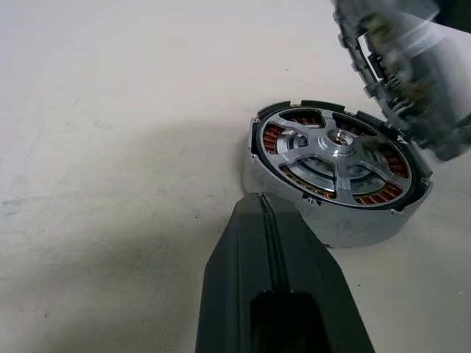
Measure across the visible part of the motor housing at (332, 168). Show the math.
True size ≈ 8.7 cm
Endpoints: (255, 117), (408, 219)
Apparent size = sqrt((408 - 255)^2 + (219 - 117)^2) = 184 px
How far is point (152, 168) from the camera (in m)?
0.163
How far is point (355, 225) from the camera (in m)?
0.122
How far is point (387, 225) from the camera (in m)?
0.125
